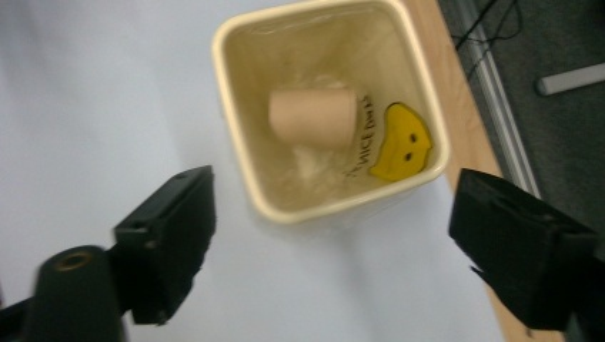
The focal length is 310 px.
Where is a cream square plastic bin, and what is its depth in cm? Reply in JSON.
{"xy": [334, 43], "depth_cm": 29.3}
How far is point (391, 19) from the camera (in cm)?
25.0
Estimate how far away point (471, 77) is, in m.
1.226
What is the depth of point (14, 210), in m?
0.312
